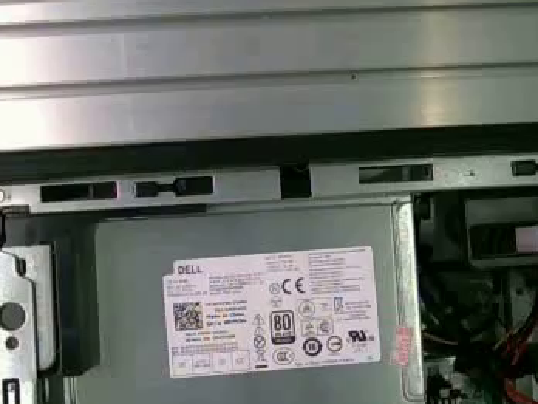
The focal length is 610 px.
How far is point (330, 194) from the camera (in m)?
0.216
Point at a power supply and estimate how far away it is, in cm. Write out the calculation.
Pixel: (249, 321)
Edges: (97, 325), (417, 304)
Apparent size = sqrt((417 - 97)**2 + (325 - 304)**2) = 321 px
Real size ~ 11.7 cm
Depth = focal length * real size / apparent size = 610 * 11.7 / 321 = 22.2 cm
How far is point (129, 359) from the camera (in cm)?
22.1
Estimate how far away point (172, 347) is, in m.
0.222
